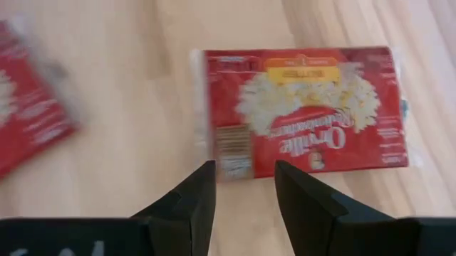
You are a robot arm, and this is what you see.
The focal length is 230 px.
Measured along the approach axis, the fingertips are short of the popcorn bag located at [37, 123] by 2.5 inches.
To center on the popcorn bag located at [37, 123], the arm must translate left.
